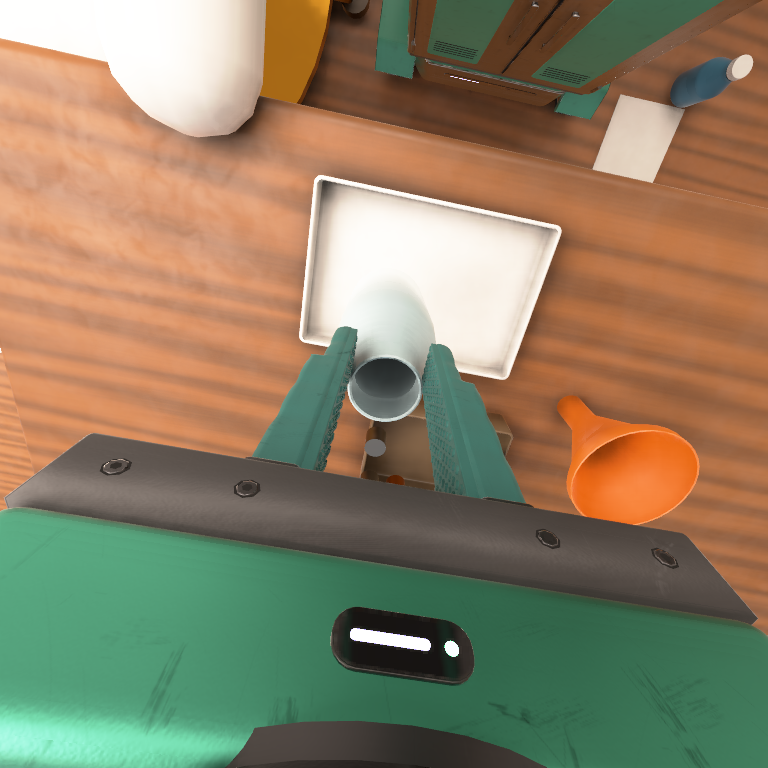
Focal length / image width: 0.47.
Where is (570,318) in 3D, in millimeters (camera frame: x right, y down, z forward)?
(227, -80, 461)

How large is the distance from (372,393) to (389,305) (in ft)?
0.207

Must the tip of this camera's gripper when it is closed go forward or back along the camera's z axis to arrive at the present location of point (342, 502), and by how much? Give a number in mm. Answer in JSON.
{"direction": "back", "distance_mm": 136}

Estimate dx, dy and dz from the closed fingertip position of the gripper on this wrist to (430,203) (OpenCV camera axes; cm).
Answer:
(4.6, -17.8, 19.8)

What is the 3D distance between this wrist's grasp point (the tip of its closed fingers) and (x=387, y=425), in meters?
0.332

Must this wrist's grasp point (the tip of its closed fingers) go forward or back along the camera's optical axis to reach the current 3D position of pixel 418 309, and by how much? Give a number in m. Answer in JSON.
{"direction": "forward", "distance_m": 0.036}

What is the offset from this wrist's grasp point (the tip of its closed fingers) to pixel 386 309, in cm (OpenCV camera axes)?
(-0.2, -2.9, 2.0)

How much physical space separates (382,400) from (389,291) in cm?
7.7

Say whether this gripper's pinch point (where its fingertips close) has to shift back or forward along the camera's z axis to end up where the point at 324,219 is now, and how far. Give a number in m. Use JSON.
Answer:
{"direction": "forward", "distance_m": 0.211}

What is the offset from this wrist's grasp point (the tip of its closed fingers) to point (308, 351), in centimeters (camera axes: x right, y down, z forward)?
(-10.2, -2.7, 28.3)

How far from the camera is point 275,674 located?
1.75 inches

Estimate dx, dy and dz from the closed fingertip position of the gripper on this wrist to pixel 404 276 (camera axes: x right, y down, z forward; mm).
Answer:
(14, -76, 115)

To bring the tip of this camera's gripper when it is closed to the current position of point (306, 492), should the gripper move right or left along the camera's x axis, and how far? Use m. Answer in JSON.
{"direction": "left", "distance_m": 0.019}

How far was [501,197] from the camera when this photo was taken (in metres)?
0.407

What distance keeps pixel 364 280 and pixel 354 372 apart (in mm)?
147

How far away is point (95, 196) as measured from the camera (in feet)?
1.377

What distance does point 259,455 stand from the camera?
9.6cm

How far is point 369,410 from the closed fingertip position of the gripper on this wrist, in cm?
3.3

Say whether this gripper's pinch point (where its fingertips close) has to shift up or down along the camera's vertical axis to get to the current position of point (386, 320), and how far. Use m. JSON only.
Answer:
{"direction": "up", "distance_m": 0.022}

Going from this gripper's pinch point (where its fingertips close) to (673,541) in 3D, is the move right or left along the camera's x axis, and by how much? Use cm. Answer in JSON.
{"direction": "right", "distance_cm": 5.7}
